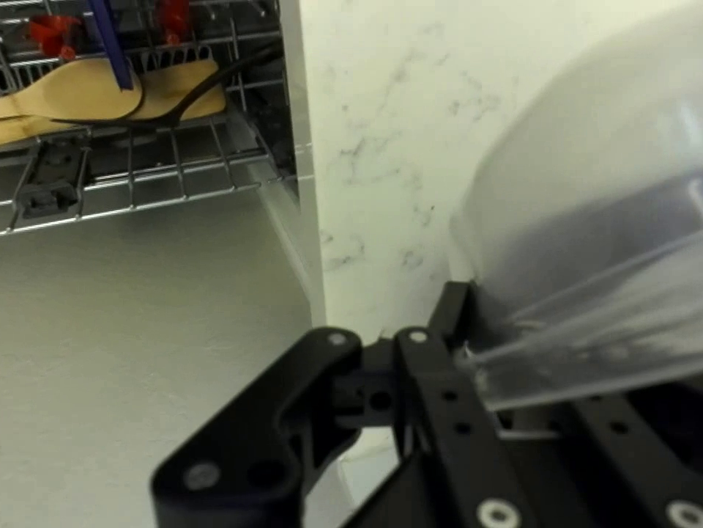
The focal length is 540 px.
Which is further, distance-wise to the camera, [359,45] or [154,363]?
[154,363]

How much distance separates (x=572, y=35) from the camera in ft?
0.848

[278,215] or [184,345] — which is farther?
[278,215]

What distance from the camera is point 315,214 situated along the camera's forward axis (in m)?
0.267

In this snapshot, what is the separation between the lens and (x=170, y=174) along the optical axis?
1.573 ft

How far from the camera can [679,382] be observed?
10.8 centimetres

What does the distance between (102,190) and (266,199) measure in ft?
0.632

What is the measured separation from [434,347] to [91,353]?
439mm

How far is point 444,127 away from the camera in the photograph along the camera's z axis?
0.261 meters

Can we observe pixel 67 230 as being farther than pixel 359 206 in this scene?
Yes

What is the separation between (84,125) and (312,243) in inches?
14.88

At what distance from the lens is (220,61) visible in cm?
56.7

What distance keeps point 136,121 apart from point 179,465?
0.530 metres

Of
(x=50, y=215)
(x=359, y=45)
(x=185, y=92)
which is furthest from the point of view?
(x=185, y=92)

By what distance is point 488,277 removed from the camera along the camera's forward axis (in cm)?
17.0

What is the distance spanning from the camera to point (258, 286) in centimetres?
55.0

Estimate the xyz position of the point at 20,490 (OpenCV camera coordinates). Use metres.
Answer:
(-0.232, 0.159, 0.383)

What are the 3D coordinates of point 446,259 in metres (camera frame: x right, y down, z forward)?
(0.053, -0.003, 0.301)

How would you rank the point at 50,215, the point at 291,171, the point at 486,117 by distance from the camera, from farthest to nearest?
1. the point at 291,171
2. the point at 50,215
3. the point at 486,117

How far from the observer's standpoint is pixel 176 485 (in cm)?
8.3

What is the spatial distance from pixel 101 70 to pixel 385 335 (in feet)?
1.308

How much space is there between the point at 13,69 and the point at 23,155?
88mm

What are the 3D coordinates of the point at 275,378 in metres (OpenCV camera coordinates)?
(-0.016, 0.024, 0.111)
